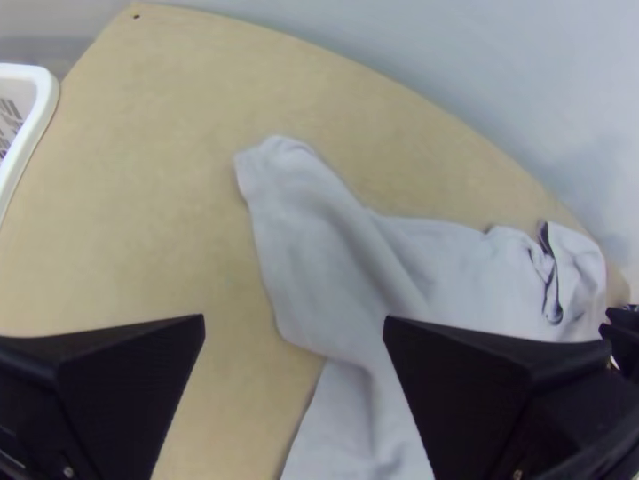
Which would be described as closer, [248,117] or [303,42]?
[248,117]

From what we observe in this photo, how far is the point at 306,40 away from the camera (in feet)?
0.86

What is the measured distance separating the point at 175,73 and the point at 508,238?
0.37 m

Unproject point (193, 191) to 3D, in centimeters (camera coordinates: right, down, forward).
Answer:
(-8.5, -3.3, 19.4)

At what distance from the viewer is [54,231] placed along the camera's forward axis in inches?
6.04

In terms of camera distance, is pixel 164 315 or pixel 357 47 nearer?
pixel 164 315

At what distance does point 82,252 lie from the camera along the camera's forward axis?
15.9cm

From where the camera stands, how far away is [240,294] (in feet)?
0.63

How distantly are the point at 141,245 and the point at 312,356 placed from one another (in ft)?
0.45

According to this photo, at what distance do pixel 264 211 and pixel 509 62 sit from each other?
28.7 cm

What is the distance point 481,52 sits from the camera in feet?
0.76

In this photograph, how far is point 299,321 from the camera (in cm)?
20.0

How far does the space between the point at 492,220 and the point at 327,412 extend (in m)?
0.24

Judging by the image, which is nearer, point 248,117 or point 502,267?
point 248,117

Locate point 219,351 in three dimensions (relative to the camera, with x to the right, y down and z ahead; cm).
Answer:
(-6.3, 7.1, 17.9)

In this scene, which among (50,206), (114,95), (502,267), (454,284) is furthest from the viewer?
(502,267)

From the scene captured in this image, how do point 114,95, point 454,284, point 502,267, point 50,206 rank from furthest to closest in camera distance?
point 502,267 > point 454,284 > point 114,95 > point 50,206

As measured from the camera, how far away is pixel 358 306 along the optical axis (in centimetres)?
21.5

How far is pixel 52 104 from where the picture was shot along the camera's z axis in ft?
0.52

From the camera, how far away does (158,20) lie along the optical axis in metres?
0.21

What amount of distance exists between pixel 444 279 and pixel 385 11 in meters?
0.25

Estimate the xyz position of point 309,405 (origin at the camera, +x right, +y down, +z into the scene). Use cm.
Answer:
(-0.5, 11.4, 19.0)

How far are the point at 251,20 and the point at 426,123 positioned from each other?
0.20m
